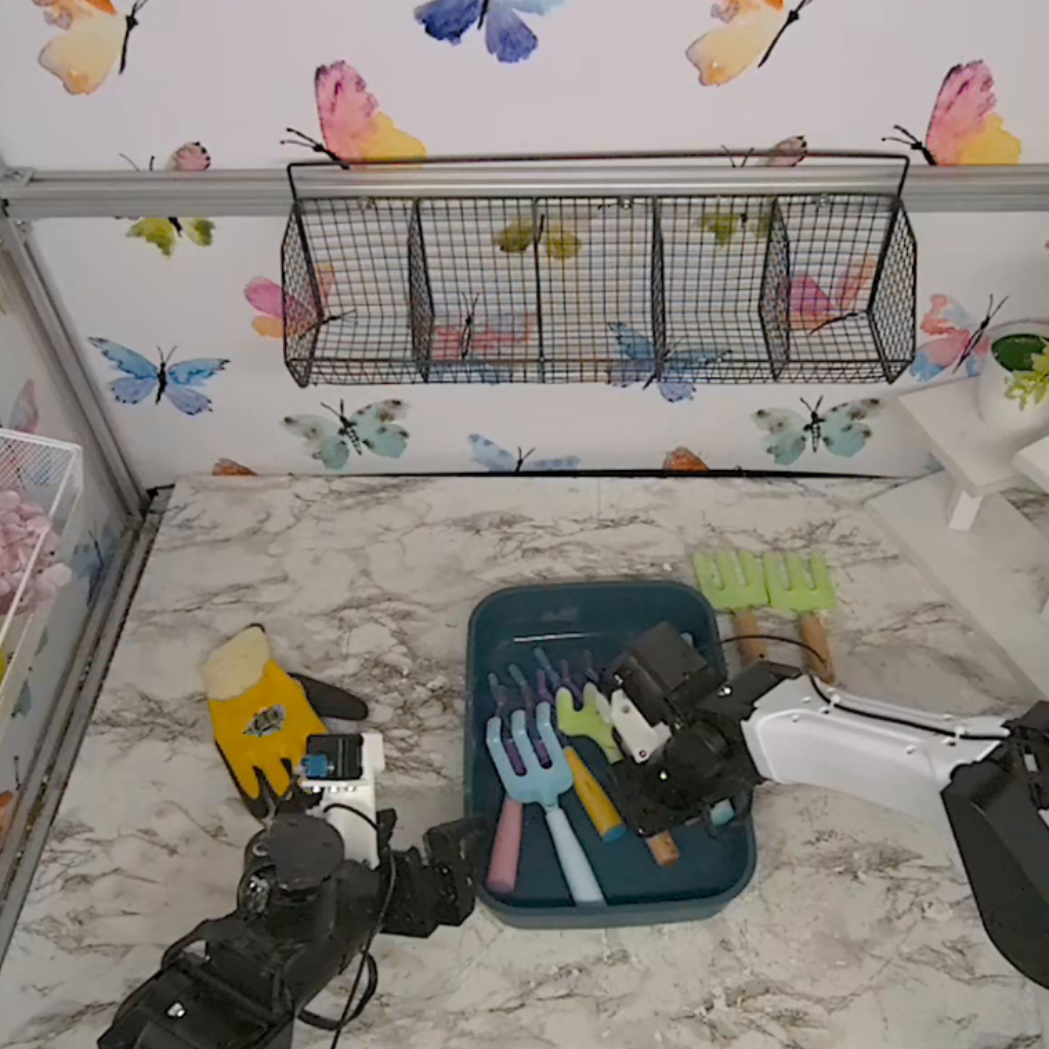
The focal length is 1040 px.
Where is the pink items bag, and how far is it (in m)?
(7, 543), 0.705 m
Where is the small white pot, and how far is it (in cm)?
(1004, 348), 104.3 cm
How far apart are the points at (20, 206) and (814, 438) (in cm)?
86.3
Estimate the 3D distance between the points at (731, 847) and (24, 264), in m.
0.862
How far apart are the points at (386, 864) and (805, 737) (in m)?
0.289
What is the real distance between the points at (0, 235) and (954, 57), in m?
0.868
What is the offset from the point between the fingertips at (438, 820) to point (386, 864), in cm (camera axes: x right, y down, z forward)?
-2.1, 0.7, -10.5
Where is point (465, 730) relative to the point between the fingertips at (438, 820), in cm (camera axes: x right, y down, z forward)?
0.4, -5.0, 15.3
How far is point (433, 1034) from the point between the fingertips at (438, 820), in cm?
19.3
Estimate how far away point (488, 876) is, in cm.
91.2
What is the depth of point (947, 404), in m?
1.101
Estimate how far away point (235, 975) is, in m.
0.603
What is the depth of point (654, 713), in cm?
80.4
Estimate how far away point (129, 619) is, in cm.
112.8
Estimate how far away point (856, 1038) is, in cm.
85.4
